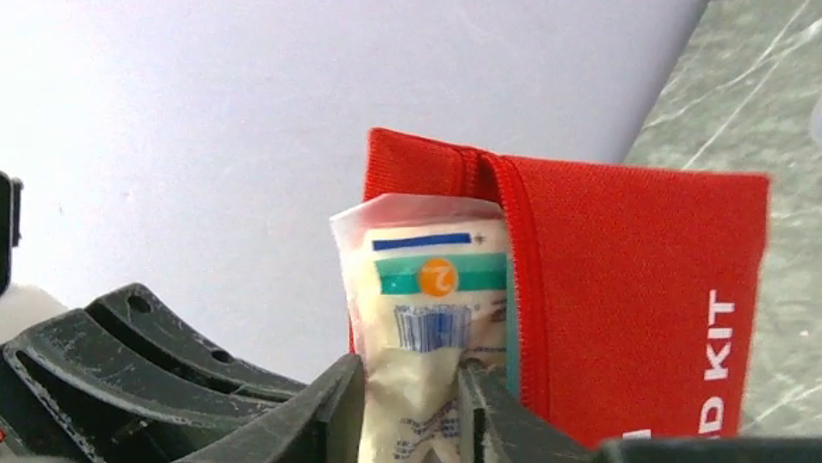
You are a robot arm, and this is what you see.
Relative to the gripper, how far over to the left or right is the red fabric pouch at (637,260)?
5.6 cm to the right
In the direction the fingers point, how far is the red fabric pouch at (637,260) ahead of the jaws?
1.7 cm
